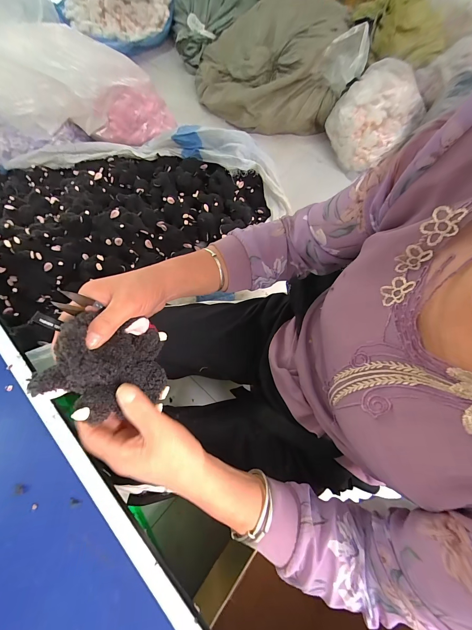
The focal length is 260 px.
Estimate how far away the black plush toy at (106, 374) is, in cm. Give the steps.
Edge pixels: (27, 387), (168, 387)
Actual size ~ 15.2 cm
Size in the image = 168 - 27 = 141 px
Depth = focal length * actual size / size in the image = 260 * 15.2 / 141 = 28.0 cm
